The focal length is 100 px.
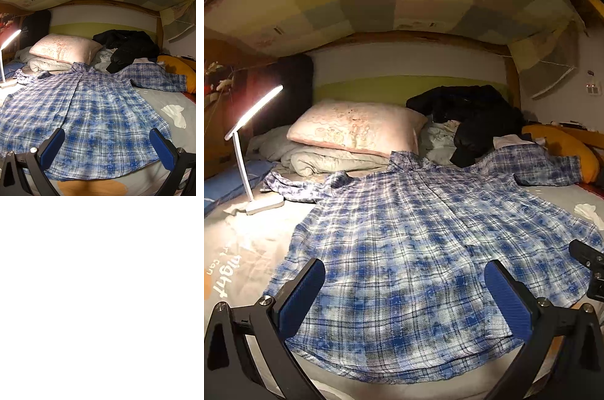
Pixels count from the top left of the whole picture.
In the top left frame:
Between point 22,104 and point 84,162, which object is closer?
point 84,162

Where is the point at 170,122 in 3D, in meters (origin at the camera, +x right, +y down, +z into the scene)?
(0.191, 0.066, 0.209)

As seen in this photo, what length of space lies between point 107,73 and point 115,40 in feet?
1.530

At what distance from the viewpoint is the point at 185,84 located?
0.435m

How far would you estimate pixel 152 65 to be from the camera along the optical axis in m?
0.490

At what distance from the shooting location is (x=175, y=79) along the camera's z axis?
1.555 feet

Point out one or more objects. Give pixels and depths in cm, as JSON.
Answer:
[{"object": "large blue-and-white plaid shirt", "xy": [85, 113], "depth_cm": 26.4}, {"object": "orange cushion", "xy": [179, 71], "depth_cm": 48.9}]

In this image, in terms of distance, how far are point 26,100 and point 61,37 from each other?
2.407 ft

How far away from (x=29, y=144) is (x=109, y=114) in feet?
0.692

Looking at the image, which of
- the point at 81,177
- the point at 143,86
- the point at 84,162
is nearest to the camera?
the point at 81,177

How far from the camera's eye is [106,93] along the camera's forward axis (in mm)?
378

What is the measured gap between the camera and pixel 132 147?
172 millimetres

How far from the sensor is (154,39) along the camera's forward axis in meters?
1.001

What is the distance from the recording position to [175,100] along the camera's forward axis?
343 millimetres

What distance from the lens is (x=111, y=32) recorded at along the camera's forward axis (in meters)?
0.881

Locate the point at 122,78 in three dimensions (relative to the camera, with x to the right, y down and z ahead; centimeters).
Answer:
(14.0, -10.9, 55.1)

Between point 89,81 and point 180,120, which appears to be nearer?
point 180,120

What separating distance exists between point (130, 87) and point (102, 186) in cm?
39.3
